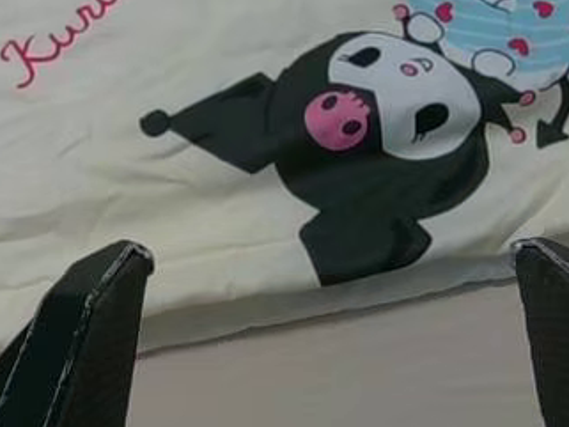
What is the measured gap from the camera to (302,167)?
0.427m

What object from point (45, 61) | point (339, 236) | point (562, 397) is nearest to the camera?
point (562, 397)

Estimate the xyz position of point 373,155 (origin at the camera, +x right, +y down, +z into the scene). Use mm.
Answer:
(52, -34, 430)

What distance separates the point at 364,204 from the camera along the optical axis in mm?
416

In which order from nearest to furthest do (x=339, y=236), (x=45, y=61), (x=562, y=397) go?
1. (x=562, y=397)
2. (x=339, y=236)
3. (x=45, y=61)

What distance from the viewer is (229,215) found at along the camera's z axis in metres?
0.421

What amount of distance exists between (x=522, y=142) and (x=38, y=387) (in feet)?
1.280

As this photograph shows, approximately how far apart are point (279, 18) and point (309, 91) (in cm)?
6.4

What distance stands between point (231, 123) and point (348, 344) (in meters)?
0.146

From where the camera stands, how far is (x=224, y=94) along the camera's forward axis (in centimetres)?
44.3

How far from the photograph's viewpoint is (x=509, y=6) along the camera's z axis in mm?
451

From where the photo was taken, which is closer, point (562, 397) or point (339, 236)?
point (562, 397)

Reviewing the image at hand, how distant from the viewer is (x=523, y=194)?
0.409 m

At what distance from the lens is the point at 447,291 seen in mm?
429

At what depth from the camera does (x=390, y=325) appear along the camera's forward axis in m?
0.425

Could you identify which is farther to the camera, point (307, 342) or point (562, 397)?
point (307, 342)

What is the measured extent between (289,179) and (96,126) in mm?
124

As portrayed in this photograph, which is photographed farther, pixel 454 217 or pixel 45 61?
pixel 45 61

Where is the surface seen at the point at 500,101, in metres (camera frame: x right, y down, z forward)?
(0.127, -0.066, 0.429)

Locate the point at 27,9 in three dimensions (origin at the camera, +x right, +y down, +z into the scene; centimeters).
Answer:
(-17.9, -14.2, 50.4)

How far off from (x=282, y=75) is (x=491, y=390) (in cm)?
21.9

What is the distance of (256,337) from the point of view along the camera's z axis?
0.428 metres

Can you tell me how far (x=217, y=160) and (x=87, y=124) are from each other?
8.6cm
